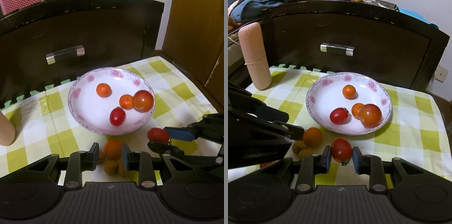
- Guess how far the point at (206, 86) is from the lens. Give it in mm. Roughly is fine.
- 610 mm
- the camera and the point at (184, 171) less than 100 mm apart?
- yes
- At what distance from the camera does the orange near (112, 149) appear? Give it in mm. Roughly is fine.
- 205 mm
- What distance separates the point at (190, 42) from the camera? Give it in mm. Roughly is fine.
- 606 mm
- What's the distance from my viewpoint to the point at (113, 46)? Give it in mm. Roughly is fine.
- 309 mm
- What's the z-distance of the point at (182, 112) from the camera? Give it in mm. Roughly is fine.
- 281 mm
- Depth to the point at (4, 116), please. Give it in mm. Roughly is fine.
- 190 mm
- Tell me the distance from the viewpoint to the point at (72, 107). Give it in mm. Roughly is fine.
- 241 mm
